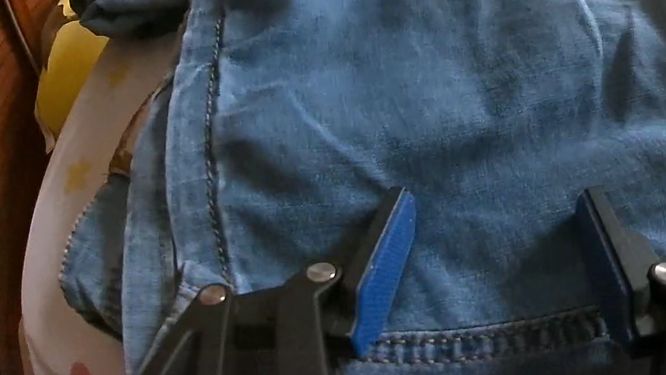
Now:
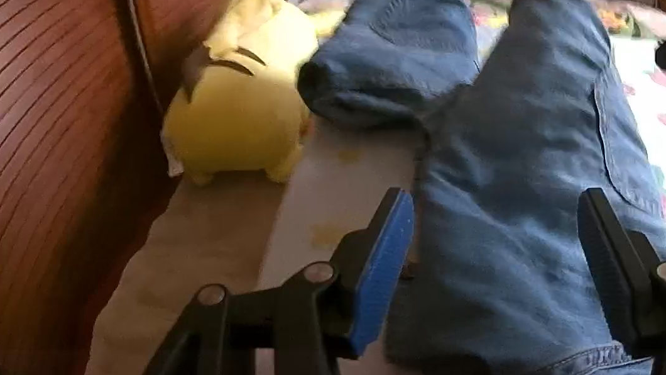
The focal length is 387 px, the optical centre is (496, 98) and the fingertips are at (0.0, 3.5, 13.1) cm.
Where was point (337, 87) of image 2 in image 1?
out of view
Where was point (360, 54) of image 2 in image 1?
out of view
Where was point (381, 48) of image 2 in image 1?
out of view
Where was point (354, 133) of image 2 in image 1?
[130, 47]
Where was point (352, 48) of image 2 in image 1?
out of view
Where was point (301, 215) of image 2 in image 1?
[64, 156]
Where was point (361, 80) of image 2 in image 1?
out of view
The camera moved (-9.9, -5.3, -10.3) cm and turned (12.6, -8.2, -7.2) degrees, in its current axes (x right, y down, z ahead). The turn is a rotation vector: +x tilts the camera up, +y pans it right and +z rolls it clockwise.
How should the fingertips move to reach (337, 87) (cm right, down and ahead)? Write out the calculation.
Match in image 1: out of view, so can't triangulate
Depth by eye ≈ 29.2 cm
Right of the camera ≈ -12.8 cm
Down from the camera ≈ -0.8 cm
From the fingertips = (right, down, depth) - fingertips = (-12.8, -0.8, 29.2) - (0.0, 3.5, 13.1) = (-12.8, -4.3, 16.1) cm
Is that point where the fingertips would close? no
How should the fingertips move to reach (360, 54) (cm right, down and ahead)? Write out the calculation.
Match in image 1: out of view, so can't triangulate
Depth by eye ≈ 31.1 cm
Right of the camera ≈ -11.4 cm
Down from the camera ≈ -3.7 cm
From the fingertips = (right, down, depth) - fingertips = (-11.4, -3.7, 31.1) - (0.0, 3.5, 13.1) = (-11.4, -7.2, 18.0) cm
Is that point where the fingertips would close? no
